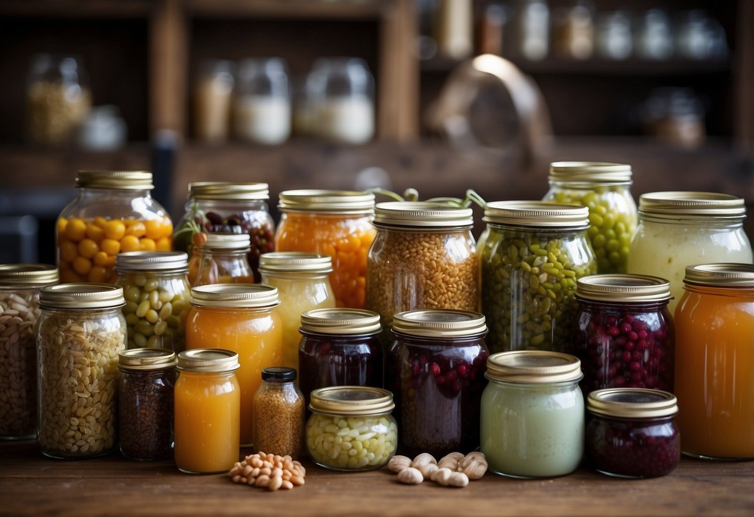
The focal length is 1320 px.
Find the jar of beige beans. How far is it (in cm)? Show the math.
Pixel: (79, 368)
Edge pixels: (74, 457), (84, 283)
Apparent size = √((84 − 74)² + (457 − 283)²) = 174 px
Actual size ≈ 14.3 cm
Depth = focal length × actual size ÷ apparent size = 1320 × 14.3 ÷ 174 = 108.5 cm
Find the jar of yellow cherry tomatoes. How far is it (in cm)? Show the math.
Pixel: (331, 235)
Edge pixels: (301, 190), (364, 304)
Apparent size = √((364 − 301)² + (304 − 190)²) = 130 px
Actual size ≈ 12.1 cm
Depth = focal length × actual size ÷ apparent size = 1320 × 12.1 ÷ 130 = 122.9 cm
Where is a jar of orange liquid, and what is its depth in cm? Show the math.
Pixel: (239, 335)
Edge pixels: (225, 283), (251, 443)
Apparent size = √((251 − 225)² + (443 − 283)²) = 162 px
Actual size ≈ 13.6 cm
Depth = focal length × actual size ÷ apparent size = 1320 × 13.6 ÷ 162 = 110.8 cm
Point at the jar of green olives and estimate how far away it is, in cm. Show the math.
Pixel: (600, 205)
Edge pixels: (576, 161), (626, 271)
Apparent size = √((626 − 576)² + (271 − 161)²) = 121 px
Actual size ≈ 11.1 cm
Depth = focal length × actual size ÷ apparent size = 1320 × 11.1 ÷ 121 = 121.1 cm
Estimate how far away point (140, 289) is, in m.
1.140
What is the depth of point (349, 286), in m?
1.221
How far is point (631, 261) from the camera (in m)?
1.191
